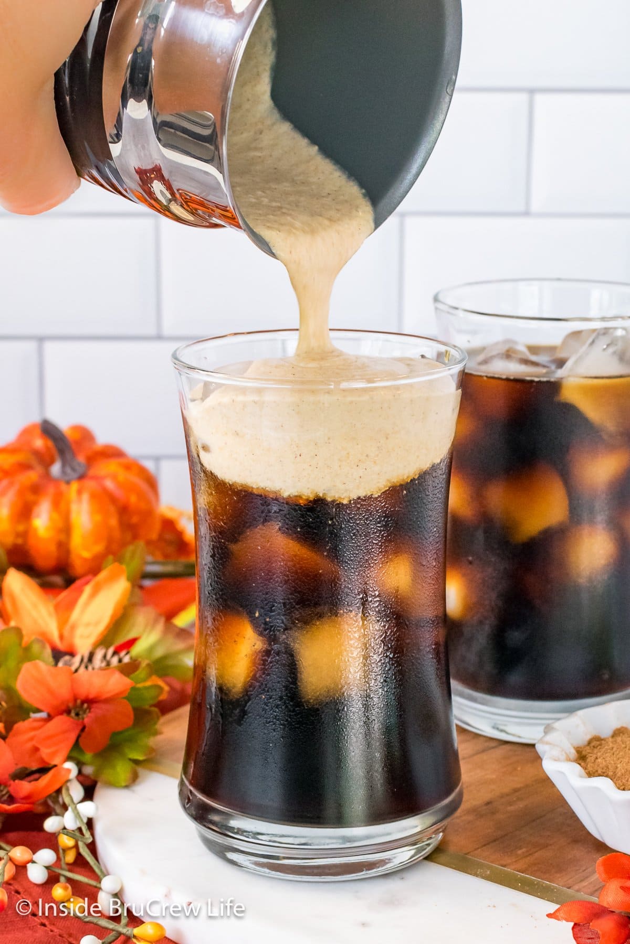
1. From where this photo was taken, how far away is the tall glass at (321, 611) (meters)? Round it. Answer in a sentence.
That's 0.44 m.
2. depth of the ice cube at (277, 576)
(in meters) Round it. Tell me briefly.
Close to 0.44 m.
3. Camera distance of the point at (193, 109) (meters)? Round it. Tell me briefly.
Close to 0.42 m.
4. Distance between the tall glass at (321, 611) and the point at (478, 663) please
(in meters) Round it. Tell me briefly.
About 0.11 m, straight-line.
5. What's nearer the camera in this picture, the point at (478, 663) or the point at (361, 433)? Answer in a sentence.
The closer one is the point at (361, 433).
